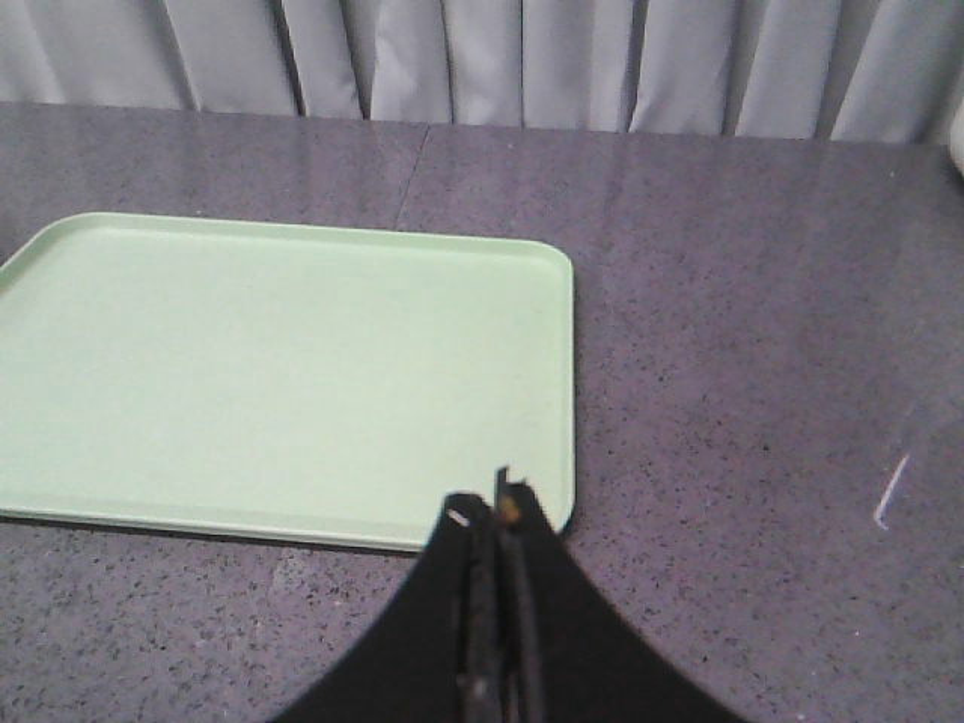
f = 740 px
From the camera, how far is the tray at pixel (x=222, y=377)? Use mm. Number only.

423

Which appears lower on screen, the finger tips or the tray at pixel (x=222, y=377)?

the finger tips

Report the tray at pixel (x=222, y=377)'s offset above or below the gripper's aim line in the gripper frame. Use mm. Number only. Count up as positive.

-95

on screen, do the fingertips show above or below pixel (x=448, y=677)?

above

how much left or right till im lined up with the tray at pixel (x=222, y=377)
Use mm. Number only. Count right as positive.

-150

